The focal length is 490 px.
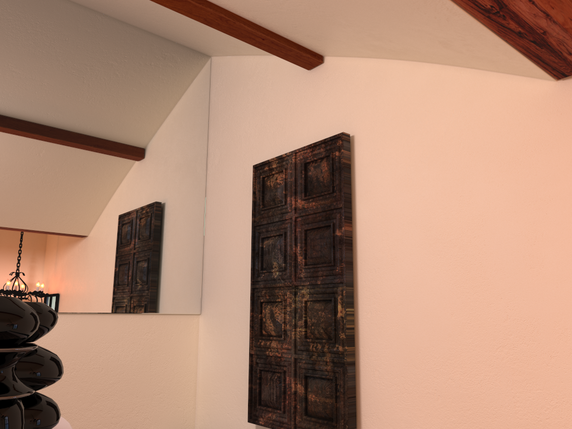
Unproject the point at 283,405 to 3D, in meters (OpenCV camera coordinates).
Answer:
(-0.01, 0.76, 2.21)

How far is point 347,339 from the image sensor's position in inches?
77.3

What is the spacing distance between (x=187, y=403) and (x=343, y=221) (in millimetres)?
1498

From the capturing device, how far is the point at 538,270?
150 centimetres

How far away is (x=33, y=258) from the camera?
236 centimetres

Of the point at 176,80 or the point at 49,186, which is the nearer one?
the point at 49,186

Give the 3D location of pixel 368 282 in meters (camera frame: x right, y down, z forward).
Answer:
(0.33, 0.19, 1.99)

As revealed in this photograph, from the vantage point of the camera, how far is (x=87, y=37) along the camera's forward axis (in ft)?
8.99

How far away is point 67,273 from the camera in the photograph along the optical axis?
2453 millimetres

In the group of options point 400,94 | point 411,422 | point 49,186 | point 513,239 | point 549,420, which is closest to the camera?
point 549,420

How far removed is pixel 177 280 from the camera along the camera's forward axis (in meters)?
2.84

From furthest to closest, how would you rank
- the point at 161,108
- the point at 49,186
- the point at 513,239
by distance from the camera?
the point at 161,108, the point at 49,186, the point at 513,239

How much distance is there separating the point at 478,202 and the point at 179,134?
1.93 meters

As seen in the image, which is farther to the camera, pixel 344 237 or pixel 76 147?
pixel 76 147

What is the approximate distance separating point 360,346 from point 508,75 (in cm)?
113

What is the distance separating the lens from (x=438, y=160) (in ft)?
5.98

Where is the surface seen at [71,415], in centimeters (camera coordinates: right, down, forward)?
(-104, 88, 241)

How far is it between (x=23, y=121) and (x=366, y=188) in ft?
5.59

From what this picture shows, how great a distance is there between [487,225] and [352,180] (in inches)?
25.9

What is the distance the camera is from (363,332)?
6.51 feet

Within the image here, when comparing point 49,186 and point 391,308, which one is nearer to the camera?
point 391,308

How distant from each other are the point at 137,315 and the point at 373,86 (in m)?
1.69

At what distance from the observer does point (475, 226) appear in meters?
1.67
